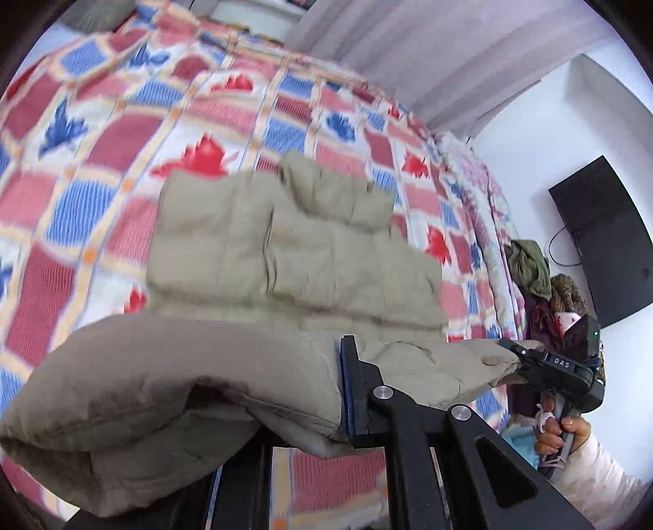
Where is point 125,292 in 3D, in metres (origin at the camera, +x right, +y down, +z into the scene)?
(-0.233, 0.015, 0.219)

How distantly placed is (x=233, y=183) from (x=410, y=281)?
0.348 m

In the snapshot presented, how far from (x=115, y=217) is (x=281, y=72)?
59.1cm

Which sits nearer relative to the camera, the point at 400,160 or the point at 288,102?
the point at 288,102

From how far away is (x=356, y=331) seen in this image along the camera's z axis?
36.5 cm

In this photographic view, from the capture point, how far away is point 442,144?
0.996m

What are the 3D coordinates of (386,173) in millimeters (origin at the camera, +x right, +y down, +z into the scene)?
(159, -291, 638)

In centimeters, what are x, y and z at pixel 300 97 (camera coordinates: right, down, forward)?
(-7.4, -48.2, 54.1)

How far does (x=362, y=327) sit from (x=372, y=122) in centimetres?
66.1

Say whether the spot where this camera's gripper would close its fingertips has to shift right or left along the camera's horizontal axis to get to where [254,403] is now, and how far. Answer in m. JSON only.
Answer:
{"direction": "left", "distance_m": 0.023}

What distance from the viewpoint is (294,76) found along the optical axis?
544mm

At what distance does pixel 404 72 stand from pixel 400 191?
2.121 feet

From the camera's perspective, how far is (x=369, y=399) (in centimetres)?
7.7

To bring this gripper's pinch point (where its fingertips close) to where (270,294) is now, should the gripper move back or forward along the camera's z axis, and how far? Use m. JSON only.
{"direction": "forward", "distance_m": 0.171}

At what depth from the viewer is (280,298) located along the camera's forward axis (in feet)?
1.022

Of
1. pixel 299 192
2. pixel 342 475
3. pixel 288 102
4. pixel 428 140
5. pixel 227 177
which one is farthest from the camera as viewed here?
pixel 428 140

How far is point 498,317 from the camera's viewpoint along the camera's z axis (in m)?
0.699

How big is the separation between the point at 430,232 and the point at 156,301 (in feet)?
2.071

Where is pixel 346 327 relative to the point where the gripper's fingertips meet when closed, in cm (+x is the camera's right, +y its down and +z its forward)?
(2.5, 3.4, 22.5)

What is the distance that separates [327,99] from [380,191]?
1.217ft

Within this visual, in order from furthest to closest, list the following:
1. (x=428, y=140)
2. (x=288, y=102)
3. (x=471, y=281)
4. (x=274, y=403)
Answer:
(x=428, y=140) > (x=471, y=281) > (x=288, y=102) > (x=274, y=403)

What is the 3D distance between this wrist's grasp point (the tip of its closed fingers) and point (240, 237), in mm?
220

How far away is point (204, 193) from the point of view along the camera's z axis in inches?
11.19

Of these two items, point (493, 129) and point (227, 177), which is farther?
point (493, 129)

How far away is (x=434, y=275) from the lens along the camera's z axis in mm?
519

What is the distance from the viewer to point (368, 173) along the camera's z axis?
59.0cm

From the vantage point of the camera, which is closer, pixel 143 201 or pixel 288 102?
pixel 143 201
